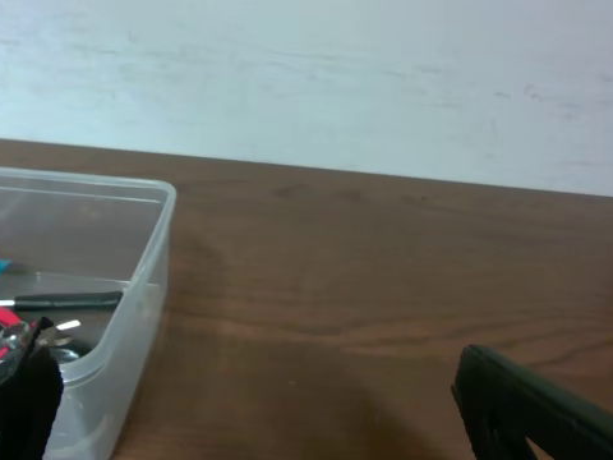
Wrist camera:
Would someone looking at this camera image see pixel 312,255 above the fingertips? yes
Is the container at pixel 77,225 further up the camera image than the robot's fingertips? yes
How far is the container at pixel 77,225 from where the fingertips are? 293 millimetres
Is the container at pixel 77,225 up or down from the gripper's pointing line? down
